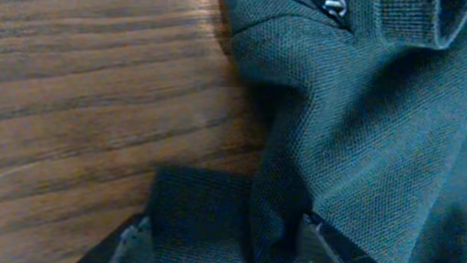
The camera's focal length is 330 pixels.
What's the sideways correction so the jaws line up with the fabric near [397, 87]?
Answer: Best guess: 5.6 centimeters right.
In the gripper's camera frame: up or down to point at the fabric near [397, 87]?
Answer: Looks like up.
How much distance separates the camera from the fabric near [397, 87]?
Answer: Around 10.3 centimeters.
